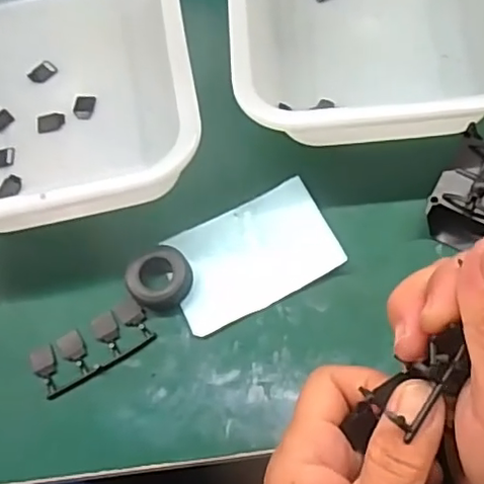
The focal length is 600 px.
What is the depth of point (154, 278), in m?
0.36
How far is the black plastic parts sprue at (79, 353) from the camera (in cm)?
35.7
